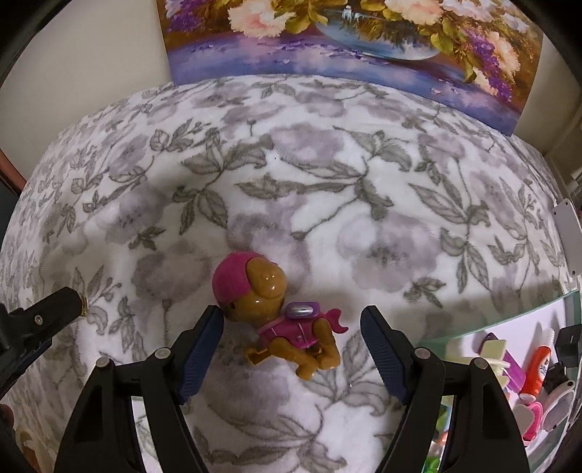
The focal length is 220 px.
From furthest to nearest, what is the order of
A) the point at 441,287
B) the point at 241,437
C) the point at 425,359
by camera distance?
the point at 441,287, the point at 241,437, the point at 425,359

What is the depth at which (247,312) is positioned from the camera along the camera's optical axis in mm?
104

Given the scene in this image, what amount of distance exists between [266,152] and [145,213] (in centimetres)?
11.6

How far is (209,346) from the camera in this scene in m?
0.09

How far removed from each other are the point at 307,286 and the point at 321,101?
20.3 cm

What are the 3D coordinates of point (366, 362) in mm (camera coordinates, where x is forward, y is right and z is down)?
(118, 47, 68)

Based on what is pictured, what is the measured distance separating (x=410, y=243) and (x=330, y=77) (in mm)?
250

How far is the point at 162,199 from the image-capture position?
16.6 centimetres

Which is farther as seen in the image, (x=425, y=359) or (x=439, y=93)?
(x=439, y=93)

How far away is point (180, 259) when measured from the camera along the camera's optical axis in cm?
14.6

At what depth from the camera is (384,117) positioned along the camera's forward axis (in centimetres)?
19.7

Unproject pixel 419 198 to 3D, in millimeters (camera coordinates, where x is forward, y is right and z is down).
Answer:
(158, 107, -43)

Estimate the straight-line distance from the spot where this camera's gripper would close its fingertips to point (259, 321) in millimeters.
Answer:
27

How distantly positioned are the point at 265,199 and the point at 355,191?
68 millimetres

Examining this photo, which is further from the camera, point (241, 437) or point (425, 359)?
point (241, 437)

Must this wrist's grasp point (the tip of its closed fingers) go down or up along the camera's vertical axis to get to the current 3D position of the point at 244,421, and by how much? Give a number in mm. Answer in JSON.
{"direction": "down", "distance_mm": 69}

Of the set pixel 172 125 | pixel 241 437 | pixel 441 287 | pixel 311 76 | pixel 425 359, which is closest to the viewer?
pixel 425 359

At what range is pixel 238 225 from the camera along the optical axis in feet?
0.50

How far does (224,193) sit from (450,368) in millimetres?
176

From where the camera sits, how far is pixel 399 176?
0.17m

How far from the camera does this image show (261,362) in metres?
0.12

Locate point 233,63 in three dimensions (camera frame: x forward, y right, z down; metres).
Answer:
(0.229, -0.080, -0.266)

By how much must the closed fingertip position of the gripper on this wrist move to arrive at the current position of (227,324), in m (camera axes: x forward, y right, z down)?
(0.000, -0.039, 0.009)

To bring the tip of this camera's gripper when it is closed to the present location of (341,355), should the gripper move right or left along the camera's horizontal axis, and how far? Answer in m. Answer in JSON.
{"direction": "right", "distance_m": 0.029}

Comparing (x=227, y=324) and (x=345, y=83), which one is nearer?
(x=227, y=324)

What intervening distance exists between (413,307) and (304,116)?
0.647 feet

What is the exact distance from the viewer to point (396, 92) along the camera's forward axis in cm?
22.3
